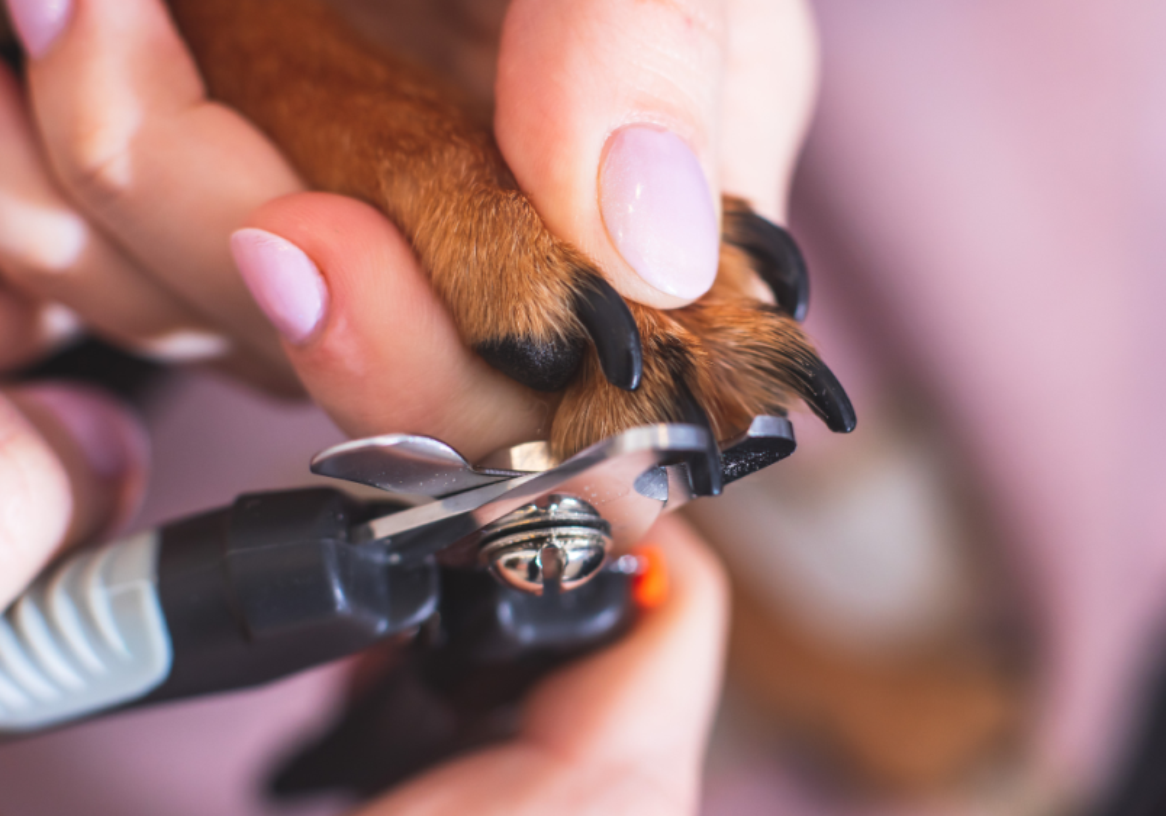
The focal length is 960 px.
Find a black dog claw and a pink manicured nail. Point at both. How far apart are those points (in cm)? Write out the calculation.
Black dog claw: at (611, 334), depth ≈ 7.4 cm
Pink manicured nail: at (660, 210), depth ≈ 8.5 cm
Gap in the image plane ≈ 1.3 cm
Depth gap = 8.5 − 7.4 = 1.1 cm
Total distance = √(gap in the image plane² + depth gap²) = √(1.3² + 1.1²) = 1.7 cm
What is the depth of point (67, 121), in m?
0.100
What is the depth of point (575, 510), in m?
0.073
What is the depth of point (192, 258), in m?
0.105
